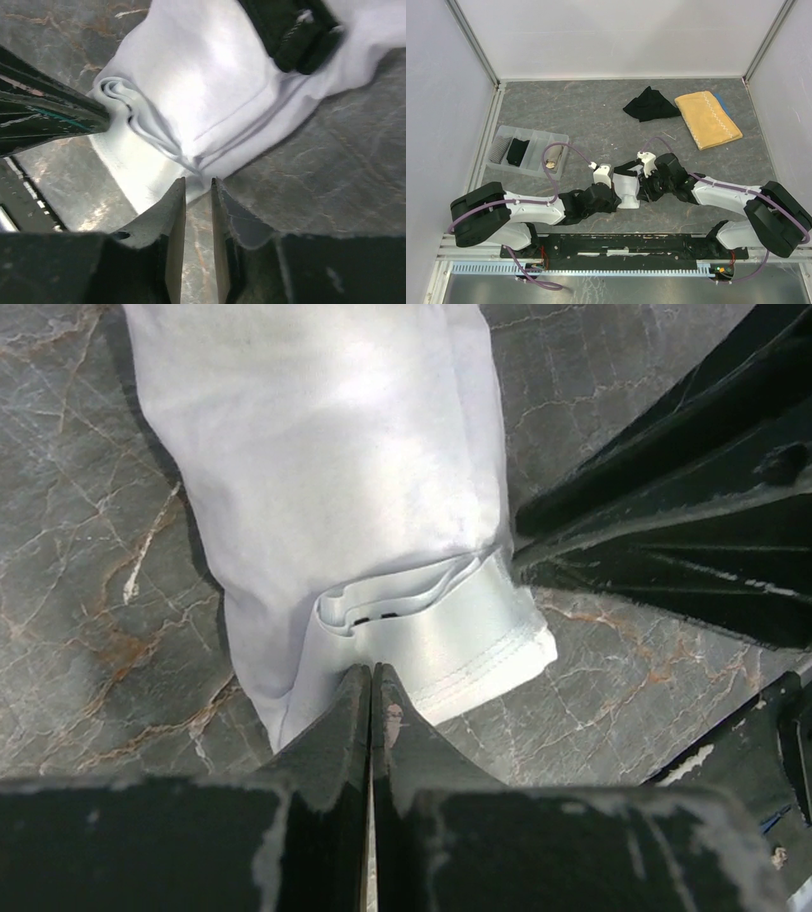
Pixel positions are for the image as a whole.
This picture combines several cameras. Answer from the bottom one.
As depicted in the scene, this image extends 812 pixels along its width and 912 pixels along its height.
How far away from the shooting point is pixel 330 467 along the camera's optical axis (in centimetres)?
13.5

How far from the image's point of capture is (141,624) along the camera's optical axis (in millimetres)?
136

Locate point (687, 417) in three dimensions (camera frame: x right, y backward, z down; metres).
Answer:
(0.067, -0.134, -0.046)

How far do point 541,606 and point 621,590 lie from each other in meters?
0.041

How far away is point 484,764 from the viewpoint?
195 mm

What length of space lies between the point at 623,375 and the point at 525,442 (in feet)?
0.192

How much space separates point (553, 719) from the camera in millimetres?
210

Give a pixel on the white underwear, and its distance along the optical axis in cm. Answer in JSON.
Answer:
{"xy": [327, 469], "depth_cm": 13.5}

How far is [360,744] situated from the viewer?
0.093m

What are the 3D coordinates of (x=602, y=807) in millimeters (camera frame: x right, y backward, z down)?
(12, -33, 12)

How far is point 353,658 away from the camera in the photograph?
0.140 meters

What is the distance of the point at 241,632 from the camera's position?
0.140 m

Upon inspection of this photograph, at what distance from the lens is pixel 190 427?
12.7cm

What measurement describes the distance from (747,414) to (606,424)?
90mm

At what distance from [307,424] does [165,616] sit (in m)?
0.061

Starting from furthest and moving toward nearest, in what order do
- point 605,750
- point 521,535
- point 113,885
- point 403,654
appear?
point 605,750 > point 521,535 > point 403,654 > point 113,885

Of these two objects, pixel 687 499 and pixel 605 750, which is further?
pixel 605 750
